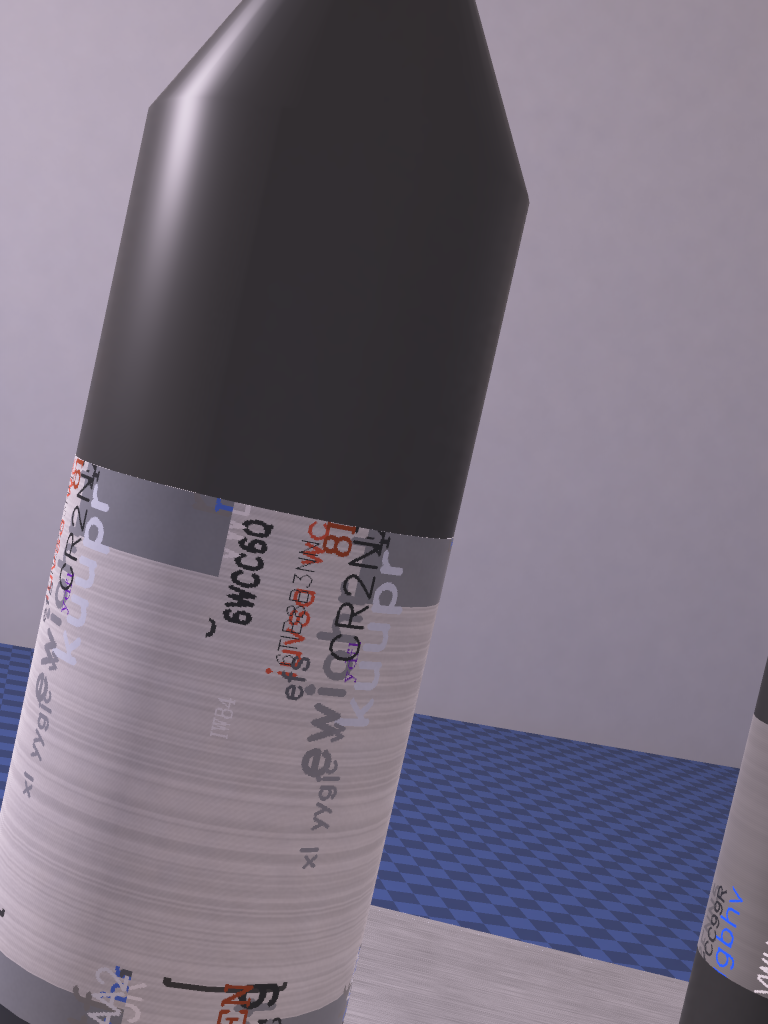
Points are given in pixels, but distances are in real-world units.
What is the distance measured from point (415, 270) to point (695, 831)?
229.4 cm

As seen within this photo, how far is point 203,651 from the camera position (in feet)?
0.863

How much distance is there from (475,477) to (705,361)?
23.23 inches

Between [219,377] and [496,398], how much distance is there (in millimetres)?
2615

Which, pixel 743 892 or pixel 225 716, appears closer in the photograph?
pixel 225 716

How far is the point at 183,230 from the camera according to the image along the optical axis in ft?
0.873

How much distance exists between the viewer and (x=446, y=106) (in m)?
0.268

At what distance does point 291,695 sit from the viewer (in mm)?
267

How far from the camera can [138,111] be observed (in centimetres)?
261.8

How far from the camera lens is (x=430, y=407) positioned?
273 mm

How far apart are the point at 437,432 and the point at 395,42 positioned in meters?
0.079

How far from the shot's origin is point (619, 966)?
1.623 feet

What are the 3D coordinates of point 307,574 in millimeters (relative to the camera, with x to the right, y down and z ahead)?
(-15, 12, 265)

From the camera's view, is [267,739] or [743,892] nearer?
[267,739]

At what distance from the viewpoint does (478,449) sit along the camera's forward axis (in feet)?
9.370

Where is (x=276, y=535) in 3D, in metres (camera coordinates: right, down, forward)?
(-0.021, 0.005, 0.262)

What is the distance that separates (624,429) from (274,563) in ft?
8.957

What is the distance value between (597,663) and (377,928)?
8.366 ft

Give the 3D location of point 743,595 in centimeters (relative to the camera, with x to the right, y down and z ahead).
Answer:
(82.6, 19.2, 304.1)

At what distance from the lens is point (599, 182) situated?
2854 millimetres
